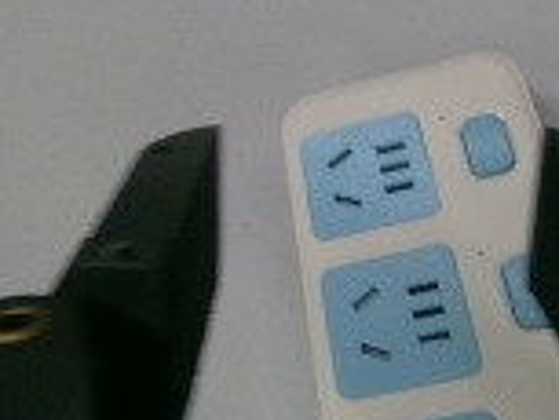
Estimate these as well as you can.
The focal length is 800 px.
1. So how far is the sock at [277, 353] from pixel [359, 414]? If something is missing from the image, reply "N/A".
N/A
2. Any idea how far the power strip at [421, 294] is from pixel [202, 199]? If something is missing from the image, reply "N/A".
approximately 11.4 centimetres
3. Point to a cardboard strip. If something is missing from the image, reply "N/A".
N/A
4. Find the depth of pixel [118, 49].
approximately 30.4 centimetres
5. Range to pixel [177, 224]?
approximately 8.3 centimetres
